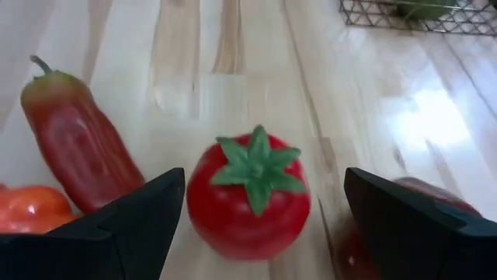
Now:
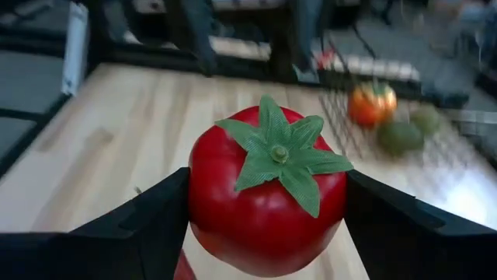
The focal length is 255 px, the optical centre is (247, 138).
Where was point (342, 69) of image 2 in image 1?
out of view
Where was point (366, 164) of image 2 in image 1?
[378, 37]
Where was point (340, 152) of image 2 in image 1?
[343, 20]
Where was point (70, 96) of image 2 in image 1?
out of view
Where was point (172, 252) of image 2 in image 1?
on the gripper
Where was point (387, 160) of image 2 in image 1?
[402, 29]
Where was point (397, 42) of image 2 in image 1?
out of view
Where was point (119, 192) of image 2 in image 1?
[15, 77]
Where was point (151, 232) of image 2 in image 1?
on the gripper
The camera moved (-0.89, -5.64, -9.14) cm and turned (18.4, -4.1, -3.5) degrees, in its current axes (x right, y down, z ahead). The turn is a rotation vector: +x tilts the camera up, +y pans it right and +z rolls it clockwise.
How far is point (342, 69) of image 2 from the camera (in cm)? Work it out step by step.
Same point in image 1: out of view, so can't triangulate
Depth ≈ 58.3 cm
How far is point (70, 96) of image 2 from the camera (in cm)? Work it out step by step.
Same point in image 1: out of view, so can't triangulate
Depth ≈ 41.6 cm
